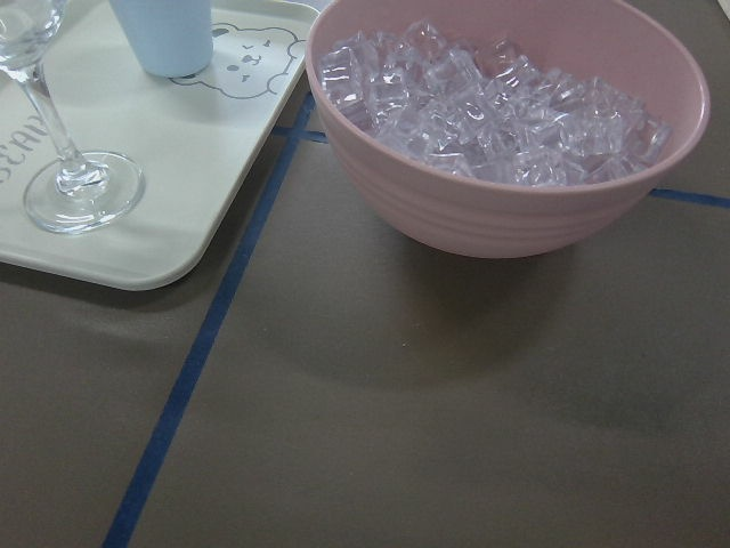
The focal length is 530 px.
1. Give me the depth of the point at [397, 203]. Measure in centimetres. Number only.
24.6
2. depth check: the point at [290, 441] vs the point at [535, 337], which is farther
point at [535, 337]
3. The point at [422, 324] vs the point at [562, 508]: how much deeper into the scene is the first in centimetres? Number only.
5.4
